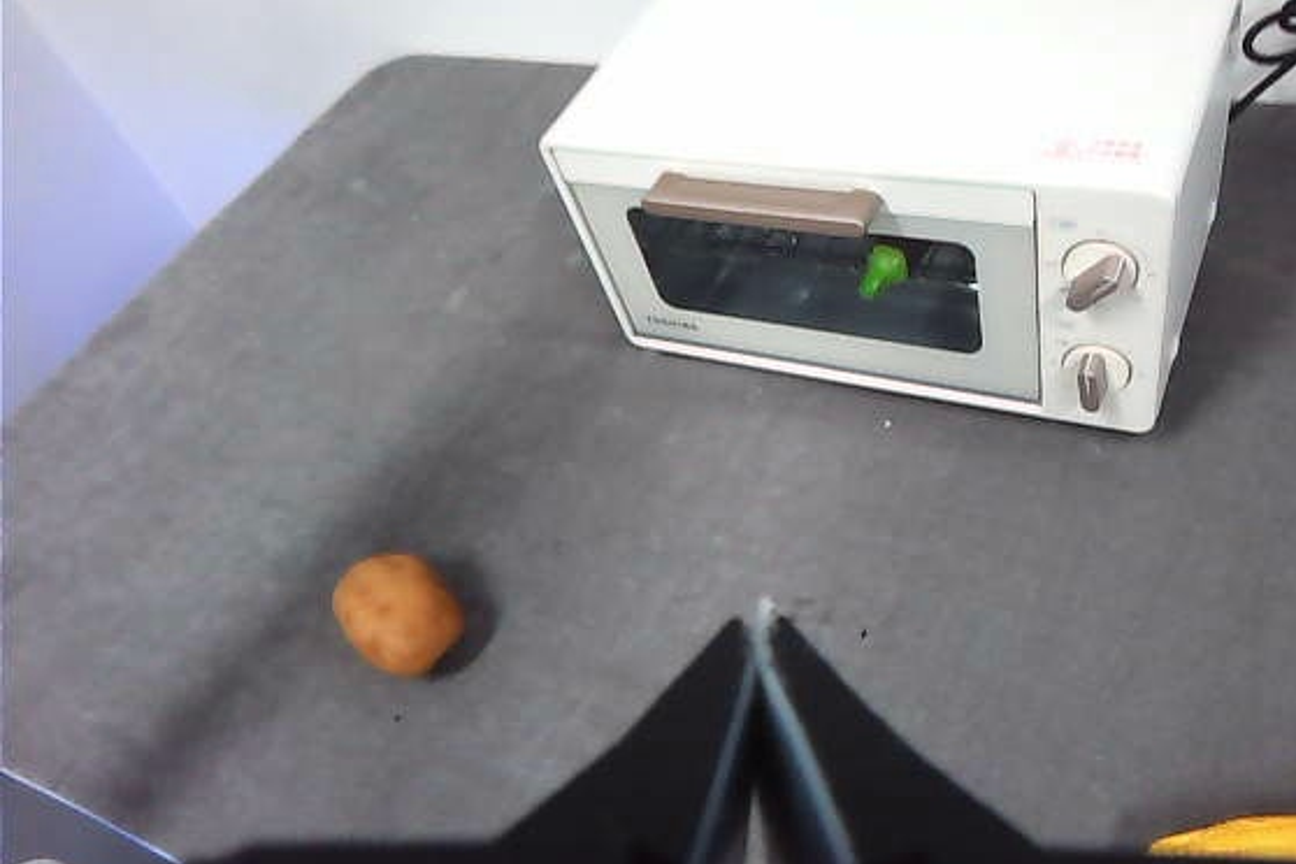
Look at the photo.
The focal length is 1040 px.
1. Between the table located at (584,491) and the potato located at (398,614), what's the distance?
14.8 cm
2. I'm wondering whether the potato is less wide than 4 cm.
no
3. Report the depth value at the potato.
60.8 cm
